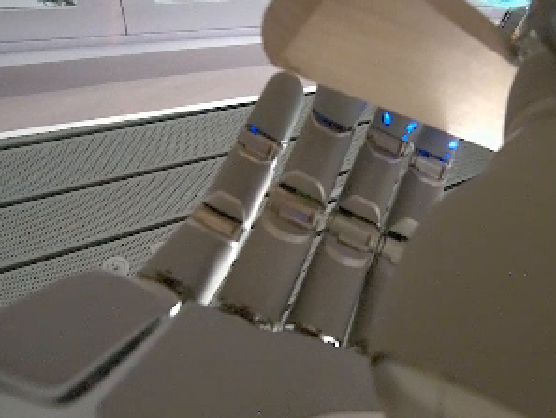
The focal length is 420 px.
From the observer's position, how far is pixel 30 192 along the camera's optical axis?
150.9 centimetres

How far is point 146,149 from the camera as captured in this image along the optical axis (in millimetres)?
1646

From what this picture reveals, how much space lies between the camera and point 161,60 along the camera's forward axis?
0.782 m

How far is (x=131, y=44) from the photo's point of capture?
2.401 feet

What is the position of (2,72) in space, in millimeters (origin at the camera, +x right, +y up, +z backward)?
(-392, 184, -718)

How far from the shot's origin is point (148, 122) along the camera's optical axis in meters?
1.699

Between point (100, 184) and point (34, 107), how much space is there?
80.6 cm

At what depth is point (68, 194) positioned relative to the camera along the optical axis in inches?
60.02

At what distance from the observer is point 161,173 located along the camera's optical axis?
1608 mm

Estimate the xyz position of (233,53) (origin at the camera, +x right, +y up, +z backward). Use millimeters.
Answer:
(-73, 264, -816)

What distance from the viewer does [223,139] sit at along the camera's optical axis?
171.7cm

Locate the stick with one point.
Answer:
(399, 40)
